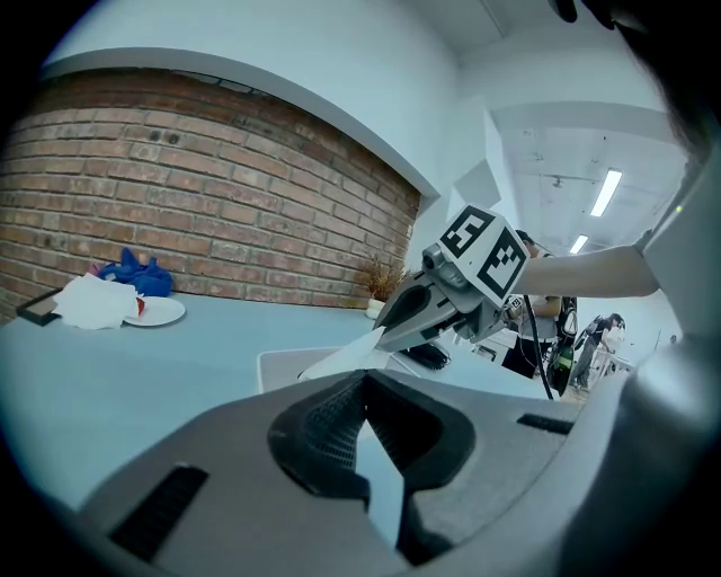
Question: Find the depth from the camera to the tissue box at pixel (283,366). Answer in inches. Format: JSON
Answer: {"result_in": 7.2}

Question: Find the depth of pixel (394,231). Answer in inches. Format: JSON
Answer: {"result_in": 32.8}

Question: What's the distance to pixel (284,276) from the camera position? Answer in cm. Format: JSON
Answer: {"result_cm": 56.5}

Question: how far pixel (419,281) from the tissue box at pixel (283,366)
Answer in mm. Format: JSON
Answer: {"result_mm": 201}

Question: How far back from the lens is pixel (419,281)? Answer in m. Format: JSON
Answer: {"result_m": 0.214}

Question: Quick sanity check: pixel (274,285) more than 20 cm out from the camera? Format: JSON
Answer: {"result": true}

